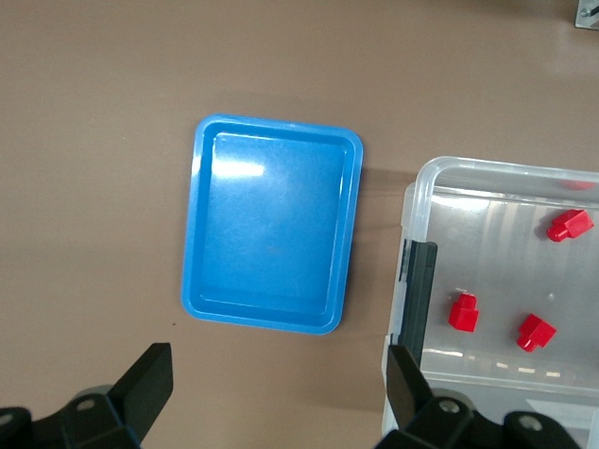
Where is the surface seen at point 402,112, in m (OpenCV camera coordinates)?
(0.166, -0.181, 0.587)

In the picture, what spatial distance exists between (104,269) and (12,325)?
0.647ft

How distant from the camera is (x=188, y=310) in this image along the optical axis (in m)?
0.603

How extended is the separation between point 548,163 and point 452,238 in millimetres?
196

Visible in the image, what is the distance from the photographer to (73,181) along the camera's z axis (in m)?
0.615

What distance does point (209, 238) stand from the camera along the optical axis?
0.615 metres

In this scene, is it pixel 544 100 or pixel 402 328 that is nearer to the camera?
pixel 402 328

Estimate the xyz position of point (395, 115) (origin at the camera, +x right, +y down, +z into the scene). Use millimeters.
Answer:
(154, -175, 588)

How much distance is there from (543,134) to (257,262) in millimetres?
510

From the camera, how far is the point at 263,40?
1.916 feet

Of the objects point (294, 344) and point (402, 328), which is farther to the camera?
point (294, 344)

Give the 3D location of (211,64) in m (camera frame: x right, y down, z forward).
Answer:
(-0.142, -0.257, 0.590)

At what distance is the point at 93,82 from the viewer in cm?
59.9

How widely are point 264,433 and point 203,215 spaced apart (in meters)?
0.402

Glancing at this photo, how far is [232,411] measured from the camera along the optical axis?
0.644m

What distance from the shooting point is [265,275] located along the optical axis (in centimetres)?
61.9

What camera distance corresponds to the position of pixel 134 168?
2.000ft

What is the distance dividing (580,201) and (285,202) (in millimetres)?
477

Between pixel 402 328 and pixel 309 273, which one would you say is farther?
pixel 309 273

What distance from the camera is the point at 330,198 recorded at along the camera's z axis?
602 mm

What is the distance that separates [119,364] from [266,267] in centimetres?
31.8
